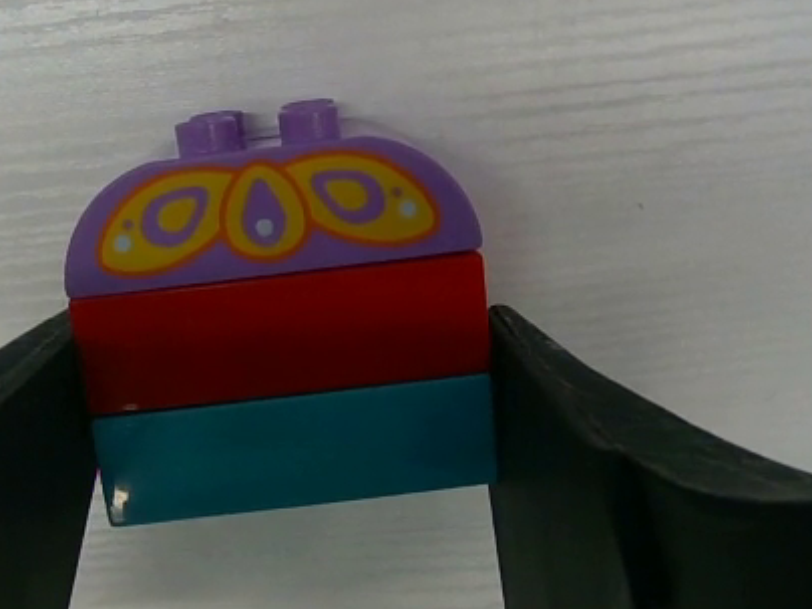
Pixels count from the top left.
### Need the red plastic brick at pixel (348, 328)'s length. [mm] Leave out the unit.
61

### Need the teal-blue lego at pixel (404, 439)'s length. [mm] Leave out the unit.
61

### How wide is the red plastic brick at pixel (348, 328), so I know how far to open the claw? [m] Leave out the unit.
0.018

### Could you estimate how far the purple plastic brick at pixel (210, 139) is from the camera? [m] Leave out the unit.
0.129

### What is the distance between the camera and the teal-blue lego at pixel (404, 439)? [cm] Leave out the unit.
12.1

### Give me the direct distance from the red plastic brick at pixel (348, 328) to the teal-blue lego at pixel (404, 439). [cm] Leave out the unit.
2.0

